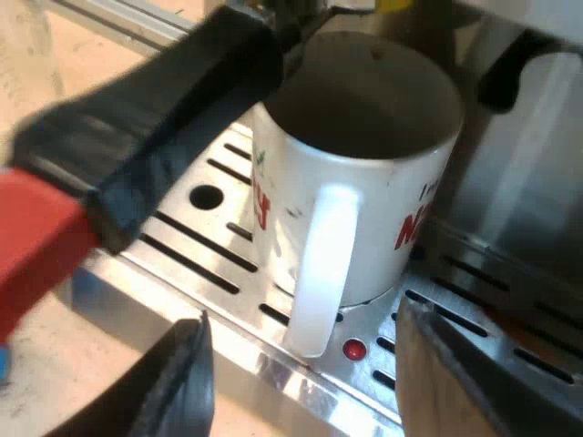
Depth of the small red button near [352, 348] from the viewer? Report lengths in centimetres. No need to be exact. It's 25 centimetres away.
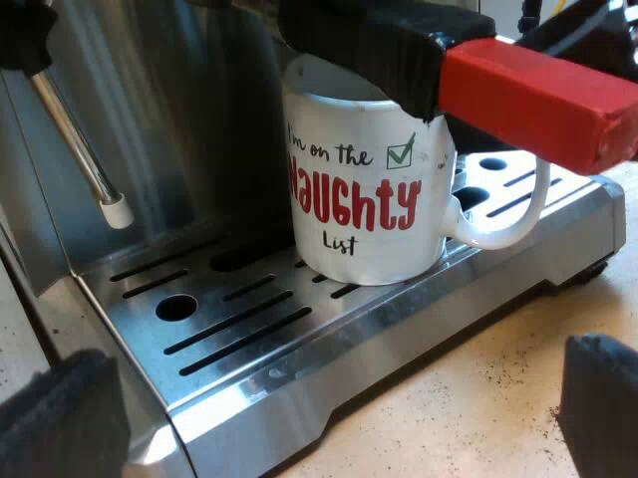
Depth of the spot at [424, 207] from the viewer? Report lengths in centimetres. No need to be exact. It's 27 centimetres away.
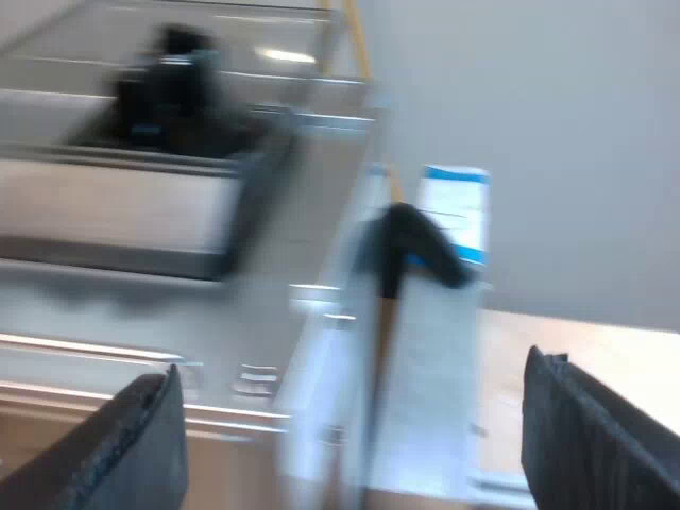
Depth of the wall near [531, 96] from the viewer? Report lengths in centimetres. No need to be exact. It's 74 centimetres away.
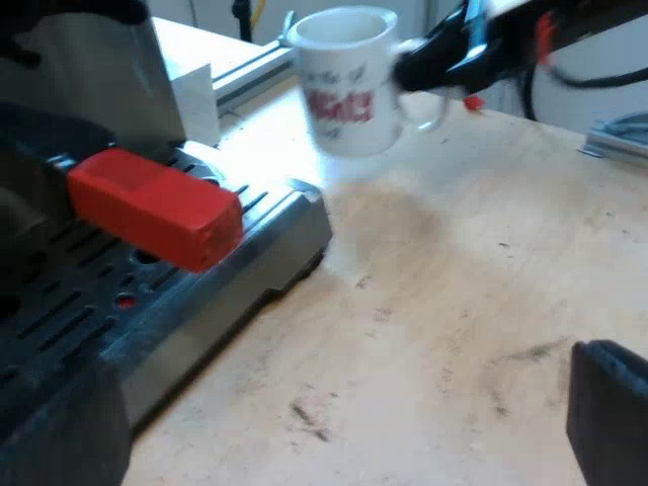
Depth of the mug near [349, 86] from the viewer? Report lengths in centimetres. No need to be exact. It's 46 centimetres away.
